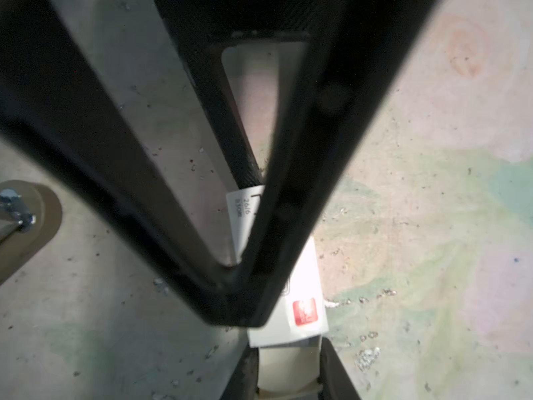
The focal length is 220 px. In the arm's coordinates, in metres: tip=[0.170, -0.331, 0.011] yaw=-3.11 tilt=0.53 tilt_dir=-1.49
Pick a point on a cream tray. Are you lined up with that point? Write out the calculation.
Cream tray: at (284, 374)
Where the gripper would land: (285, 348)
Error right in the picture: about 0.000 m
Error up in the picture: about -0.003 m
Picture right, in the arm's axes = (cos(yaw), sin(yaw)) = (cos(-3.11), sin(-3.11)) = (-1.000, -0.032)
Picture up, in the arm's axes = (-sin(yaw), cos(yaw)) = (0.032, -1.000)
Move = error right * picture right + error up * picture up = 0.000 * (-1.000, -0.032) + (-0.003) * (0.032, -1.000) = (0.000, 0.003) m
Goal = tip + move = (0.170, -0.331) + (0.000, 0.003) = (0.170, -0.328) m
Length of the move = sqrt(0.000^2 + 0.003^2) = 0.003 m
Lined up (within 0.02 m)? 0.003 < 0.02, so yes
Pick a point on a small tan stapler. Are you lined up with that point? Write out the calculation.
Small tan stapler: at (28, 222)
Where the gripper would land: (285, 348)
Error right in the picture: about -0.107 m
Error up in the picture: about 0.050 m
Picture right, in the arm's axes = (cos(yaw), sin(yaw)) = (cos(-3.11), sin(-3.11)) = (-1.000, -0.032)
Picture up, in the arm's axes = (-sin(yaw), cos(yaw)) = (0.032, -1.000)
Move = error right * picture right + error up * picture up = -0.107 * (-1.000, -0.032) + 0.050 * (0.032, -1.000) = (0.109, -0.047) m
Goal = tip + move = (0.170, -0.331) + (0.109, -0.047) = (0.279, -0.378) m
Length of the move = sqrt(0.109^2 + (-0.047)^2) = 0.119 m
Lined up (within 0.02 m)? 0.119 >= 0.02, so no
